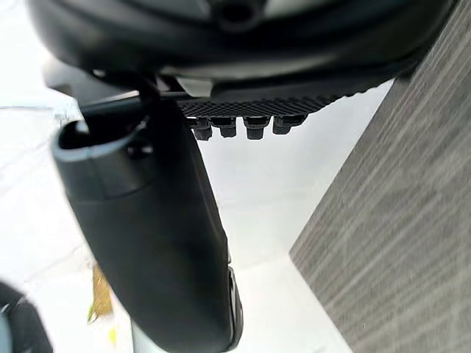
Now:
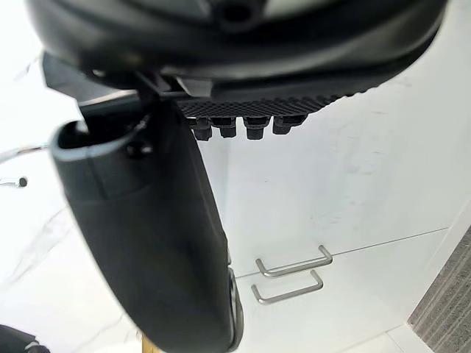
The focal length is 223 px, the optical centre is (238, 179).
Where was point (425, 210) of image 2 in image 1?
[284, 183]
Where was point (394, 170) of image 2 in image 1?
[255, 160]
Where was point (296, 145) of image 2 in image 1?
hidden
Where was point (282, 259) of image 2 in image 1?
hidden
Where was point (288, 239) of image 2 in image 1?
hidden
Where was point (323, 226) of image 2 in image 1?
hidden
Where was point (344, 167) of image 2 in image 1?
[218, 157]
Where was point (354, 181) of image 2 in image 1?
[226, 165]
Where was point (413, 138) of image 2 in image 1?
[265, 142]
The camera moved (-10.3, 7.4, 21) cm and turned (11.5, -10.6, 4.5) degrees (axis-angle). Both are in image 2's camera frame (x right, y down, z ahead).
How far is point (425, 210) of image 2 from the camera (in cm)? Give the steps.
Same point in image 1: (284, 183)
Lens distortion: small
Without the rotation = (284, 183) rotated by (-11.5, 10.6, -4.5) degrees = (333, 225)
Parallax in x = 333 - 425 = -92 px
Pixels from centre = 333 - 238 = 95 px
Depth = (focal length * move right - pixels from centre * move ahead) / parallax = (223 * (-10.3) - 95 * 21) / (-92) = (-2296.9 - 1995) / (-92) = -4291.9 / (-92) = 46.7 cm
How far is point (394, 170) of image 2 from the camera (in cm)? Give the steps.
Same point in image 1: (255, 160)
Lens distortion: small
Without the rotation = (255, 160) rotated by (-11.5, 10.6, -4.5) degrees = (298, 202)
Parallax in x = 298 - 394 = -96 px
Pixels from centre = 298 - 238 = 60 px
Depth = (focal length * move right - pixels from centre * move ahead) / parallax = (223 * (-10.3) - 60 * 21) / (-96) = (-2296.9 - 1260) / (-96) = -3556.9 / (-96) = 37.1 cm
